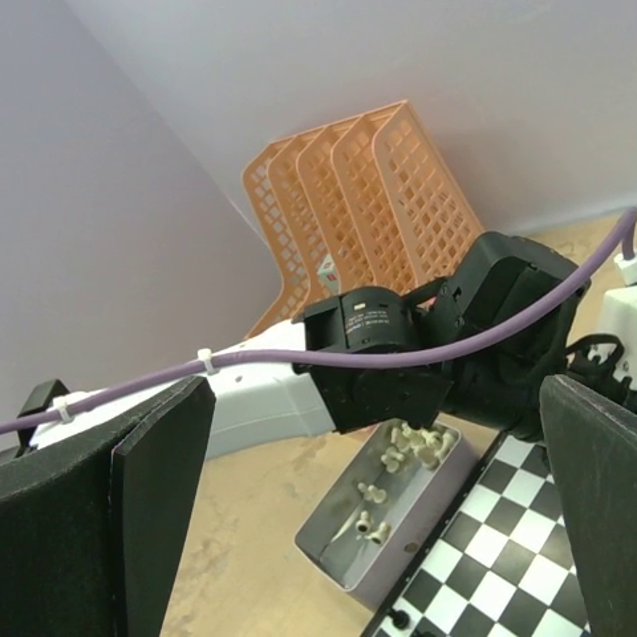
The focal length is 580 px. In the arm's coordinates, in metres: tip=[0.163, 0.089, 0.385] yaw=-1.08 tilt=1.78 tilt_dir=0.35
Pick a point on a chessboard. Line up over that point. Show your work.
Chessboard: pixel (489, 580)
Going straight down, the gripper lands: below the picture
Gap right in the picture ≈ -0.117 m
Gap up in the picture ≈ 0.154 m
Picture right, in the arm's axes = (cos(yaw), sin(yaw)) = (cos(-1.08), sin(-1.08)) = (0.471, -0.882)
Picture up, in the arm's axes = (-sin(yaw), cos(yaw)) = (0.882, 0.471)
Move = gap right * picture right + gap up * picture up = -0.117 * (0.471, -0.882) + 0.154 * (0.882, 0.471) = (0.081, 0.176) m
Target = tip + move = (0.163, 0.089) + (0.081, 0.176) = (0.244, 0.265) m
Distance to move = sqrt(0.081^2 + 0.176^2) = 0.194 m
Lined up to begin with (within 0.02 m)? 0.194 >= 0.02, so no
